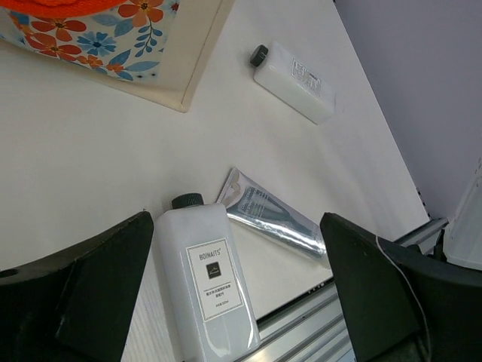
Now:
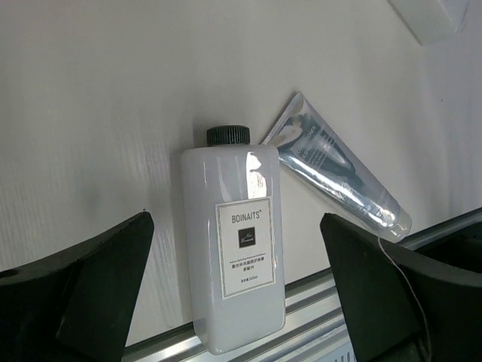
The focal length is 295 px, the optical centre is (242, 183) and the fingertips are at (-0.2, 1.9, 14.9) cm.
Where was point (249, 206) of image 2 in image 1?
[210, 246]
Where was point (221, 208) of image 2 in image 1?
[190, 250]
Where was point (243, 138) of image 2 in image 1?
[198, 200]
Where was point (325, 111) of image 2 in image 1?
[256, 177]
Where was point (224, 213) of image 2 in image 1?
[193, 254]
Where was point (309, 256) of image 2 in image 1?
[267, 292]
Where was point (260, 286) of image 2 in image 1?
[231, 309]
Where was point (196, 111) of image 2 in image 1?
[161, 190]
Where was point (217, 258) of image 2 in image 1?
[193, 288]
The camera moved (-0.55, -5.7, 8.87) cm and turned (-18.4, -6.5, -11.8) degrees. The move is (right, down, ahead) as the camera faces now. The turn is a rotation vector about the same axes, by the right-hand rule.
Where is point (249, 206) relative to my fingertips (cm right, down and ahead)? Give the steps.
In image 1: (210, 246)
Lens distortion: small
Corrected for the turn = (210, 246) rotated by (18.4, 6.5, 11.8) degrees = (242, 146)
Disparity in y = 146 - 206 = -60 px
Pixels from centre = 146 - 183 = -37 px
Depth = (focal length * move down - pixels from centre * move ahead) / disparity = (295 * (-5.7) - (-37) * 8.87) / (-60) = (-1681.5 - (-328.19)) / (-60) = -1353.31 / (-60) = 22.6 cm
Right of the camera = (x - centre x) * depth / focal length = (249 - 242) * 22.6 / 295 = 0.5 cm
Down from the camera = (y - centre y) * depth / focal length = (206 - 183) * 22.6 / 295 = 1.8 cm
From the fingertips = (right, down, depth) - fingertips = (0.5, 1.8, 22.6) - (-0.2, 1.9, 14.9) = (0.7, -0.1, 7.7) cm
Between the fingers? no
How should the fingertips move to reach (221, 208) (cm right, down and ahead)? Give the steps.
In image 1: (190, 250)
Lens distortion: small
Corrected for the turn = (190, 250) rotated by (18.4, 6.5, 11.8) degrees = (222, 146)
Disparity in y = 146 - 208 = -62 px
Pixels from centre = 146 - 183 = -37 px
Depth = (focal length * move down - pixels from centre * move ahead) / disparity = (295 * (-5.7) - (-37) * 8.87) / (-62) = (-1681.5 - (-328.19)) / (-62) = -1353.31 / (-62) = 21.8 cm
Right of the camera = (x - centre x) * depth / focal length = (221 - 242) * 21.8 / 295 = -1.6 cm
Down from the camera = (y - centre y) * depth / focal length = (208 - 183) * 21.8 / 295 = 1.8 cm
From the fingertips = (right, down, depth) - fingertips = (-1.6, 1.8, 21.8) - (-0.2, 1.9, 14.9) = (-1.4, -0.1, 6.9) cm
Between the fingers? no
